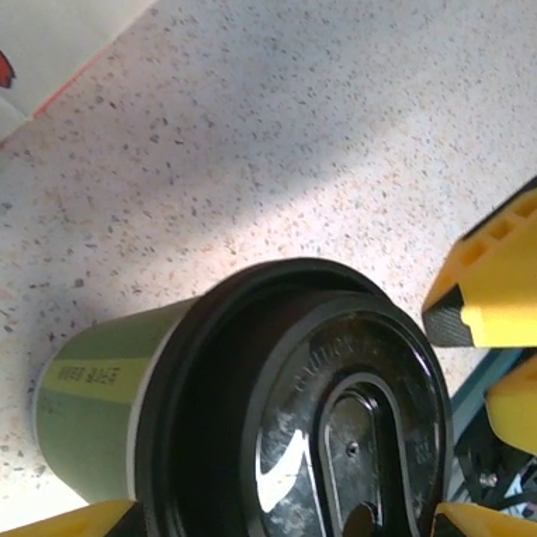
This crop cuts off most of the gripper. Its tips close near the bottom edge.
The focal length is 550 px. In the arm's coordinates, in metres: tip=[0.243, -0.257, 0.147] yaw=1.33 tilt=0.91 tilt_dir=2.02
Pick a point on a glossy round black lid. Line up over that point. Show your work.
Glossy round black lid: at (300, 463)
Going straight down, the gripper lands at: (243, 515)
Offset right in the picture ≈ 0.013 m
Offset up in the picture ≈ 0.007 m
Picture right, in the arm's axes = (cos(yaw), sin(yaw)) = (cos(1.33), sin(1.33)) = (0.238, 0.971)
Picture up, in the arm's axes = (-sin(yaw), cos(yaw)) = (-0.971, 0.238)
Move = offset right × picture right + offset up × picture up = 0.013 × (0.238, 0.971) + 0.007 × (-0.971, 0.238) = (-0.004, 0.014) m
Target = tip + move = (0.243, -0.257) + (-0.004, 0.014) = (0.239, -0.243) m
Distance to move = √((-0.004)² + 0.014²) = 0.015 m
Lined up to begin with (within 0.02 m)? 0.015 < 0.02, so yes
